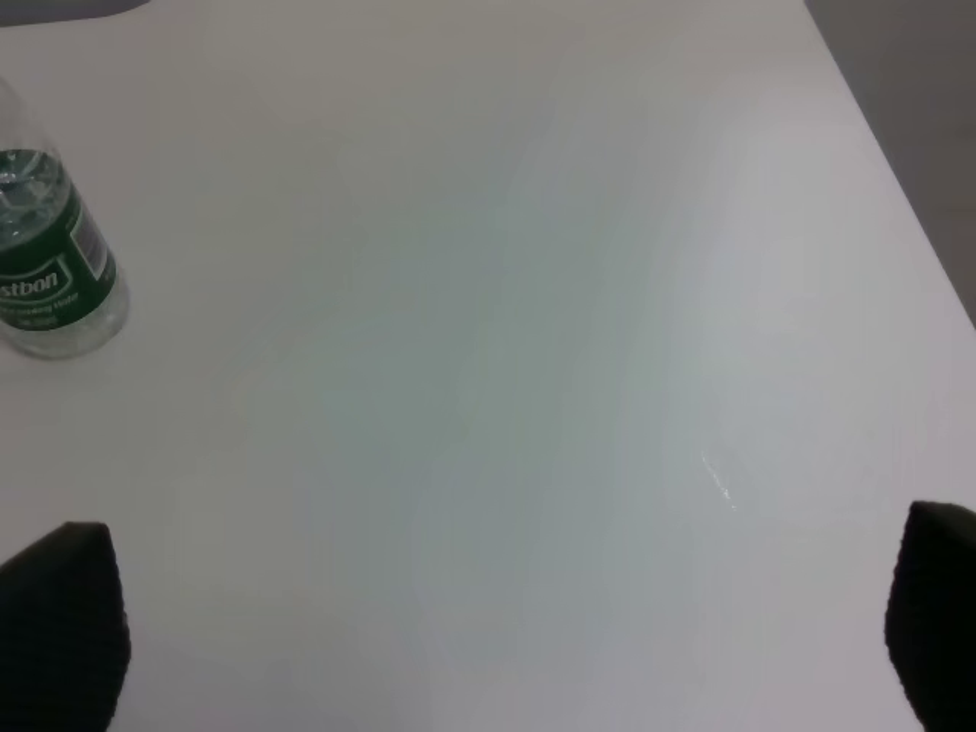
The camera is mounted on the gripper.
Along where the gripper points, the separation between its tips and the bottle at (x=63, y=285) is 0.252 metres.
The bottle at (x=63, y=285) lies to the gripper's left.
